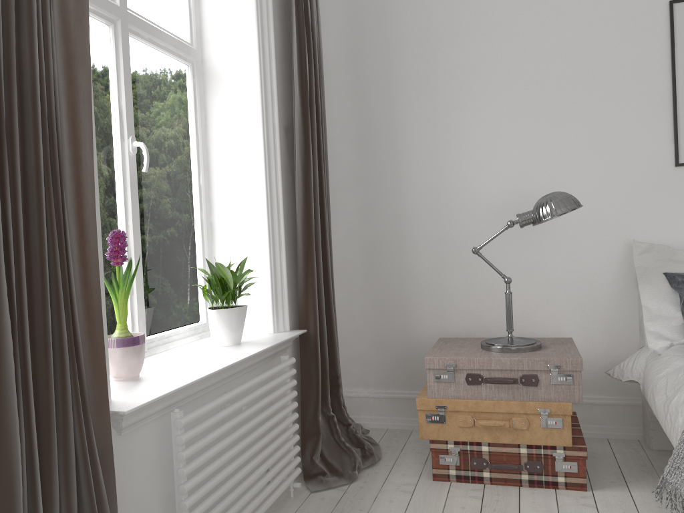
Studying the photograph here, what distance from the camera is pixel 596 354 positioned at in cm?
307

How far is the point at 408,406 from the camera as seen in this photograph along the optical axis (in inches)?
132

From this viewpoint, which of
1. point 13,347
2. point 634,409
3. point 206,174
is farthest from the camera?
point 634,409

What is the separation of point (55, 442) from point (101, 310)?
30cm

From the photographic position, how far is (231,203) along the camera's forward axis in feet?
8.92

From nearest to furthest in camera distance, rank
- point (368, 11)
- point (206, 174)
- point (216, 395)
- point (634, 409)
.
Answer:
point (216, 395)
point (206, 174)
point (634, 409)
point (368, 11)

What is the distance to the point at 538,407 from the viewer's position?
2471 mm

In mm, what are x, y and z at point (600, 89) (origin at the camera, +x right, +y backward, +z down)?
(1313, -3013, -851)

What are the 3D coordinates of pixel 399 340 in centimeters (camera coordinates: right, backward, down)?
(33, -336, 48)

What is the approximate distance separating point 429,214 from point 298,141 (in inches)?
36.3

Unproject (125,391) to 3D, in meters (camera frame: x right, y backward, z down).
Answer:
(-0.62, -1.71, 0.39)

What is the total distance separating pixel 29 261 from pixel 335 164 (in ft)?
7.60

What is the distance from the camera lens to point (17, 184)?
1228mm

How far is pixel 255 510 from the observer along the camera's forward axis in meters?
2.33

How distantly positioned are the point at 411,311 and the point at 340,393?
675 mm

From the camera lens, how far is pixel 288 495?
255 cm

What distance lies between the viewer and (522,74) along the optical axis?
3.12m

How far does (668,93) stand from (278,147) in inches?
76.5

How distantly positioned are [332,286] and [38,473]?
6.47ft

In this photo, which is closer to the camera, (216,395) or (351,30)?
(216,395)

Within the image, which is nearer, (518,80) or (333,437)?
(333,437)

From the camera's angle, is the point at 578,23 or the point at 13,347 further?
the point at 578,23

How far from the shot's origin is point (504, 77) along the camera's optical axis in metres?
3.14
